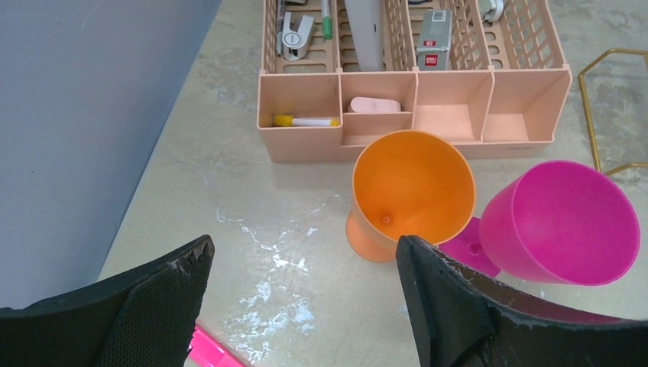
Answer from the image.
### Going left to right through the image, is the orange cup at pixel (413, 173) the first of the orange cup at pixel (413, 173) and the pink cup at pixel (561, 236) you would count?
yes

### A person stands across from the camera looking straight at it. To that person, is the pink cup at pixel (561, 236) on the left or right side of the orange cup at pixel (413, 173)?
left

